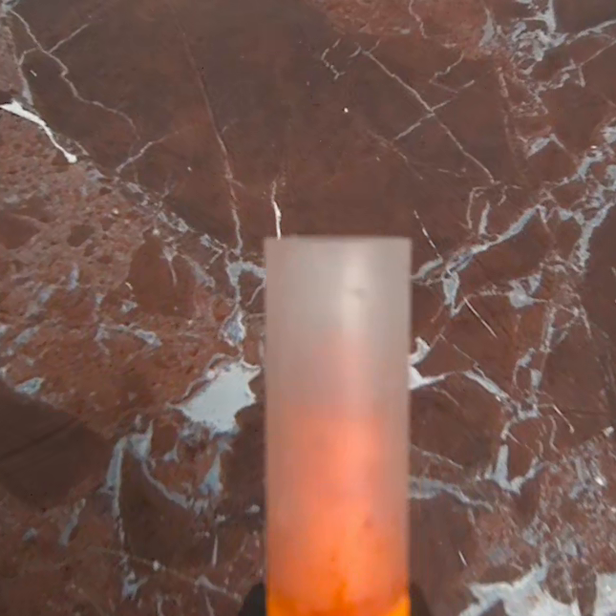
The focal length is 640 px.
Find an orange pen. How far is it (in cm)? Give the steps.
Pixel: (339, 591)
Endpoints: (266, 535), (407, 535)
Apparent span = 407 - 266 = 141 px
Actual span ~ 1.5 cm
Depth = focal length * actual span / apparent span = 640 * 1.5 / 141 = 6.8 cm
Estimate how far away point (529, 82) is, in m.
0.245
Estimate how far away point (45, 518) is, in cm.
14.7
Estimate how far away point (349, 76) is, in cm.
22.4
